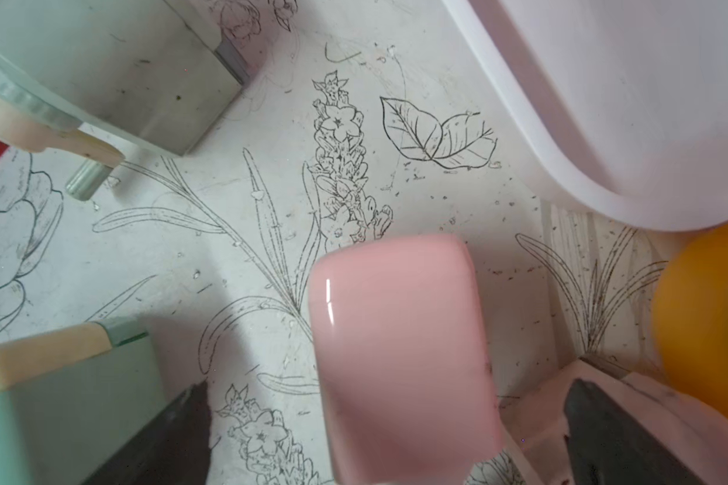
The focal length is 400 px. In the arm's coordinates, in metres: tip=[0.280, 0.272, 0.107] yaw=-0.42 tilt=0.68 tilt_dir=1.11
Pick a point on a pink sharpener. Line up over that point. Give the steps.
Pink sharpener: at (405, 372)
Going straight down, the gripper lands at: (389, 384)
Offset right in the picture ~ 0.005 m
Offset up in the picture ~ 0.003 m
Picture right, in the arm's axes = (cos(yaw), sin(yaw)) = (cos(-0.42), sin(-0.42)) = (0.913, -0.408)
Picture up, in the arm's axes = (-sin(yaw), cos(yaw)) = (0.408, 0.913)
Move = offset right * picture right + offset up * picture up = 0.005 * (0.913, -0.408) + 0.003 * (0.408, 0.913) = (0.006, 0.001) m
Goal = tip + move = (0.280, 0.272) + (0.006, 0.001) = (0.286, 0.273) m
Length of the move = sqrt(0.006**2 + 0.001**2) = 0.006 m
Lined up to begin with (within 0.02 m)? 0.006 < 0.02, so yes
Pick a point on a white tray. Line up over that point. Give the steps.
White tray: at (709, 34)
Going straight down, the gripper lands at: (389, 384)
Offset right in the picture ~ 0.179 m
Offset up in the picture ~ 0.154 m
Picture right, in the arm's axes = (cos(yaw), sin(yaw)) = (cos(-0.42), sin(-0.42)) = (0.913, -0.408)
Picture up, in the arm's axes = (-sin(yaw), cos(yaw)) = (0.408, 0.913)
Move = offset right * picture right + offset up * picture up = 0.179 * (0.913, -0.408) + 0.154 * (0.408, 0.913) = (0.226, 0.068) m
Goal = tip + move = (0.280, 0.272) + (0.226, 0.068) = (0.506, 0.340) m
Length of the move = sqrt(0.226**2 + 0.068**2) = 0.236 m
Lined up to begin with (within 0.02 m)? 0.236 >= 0.02, so no
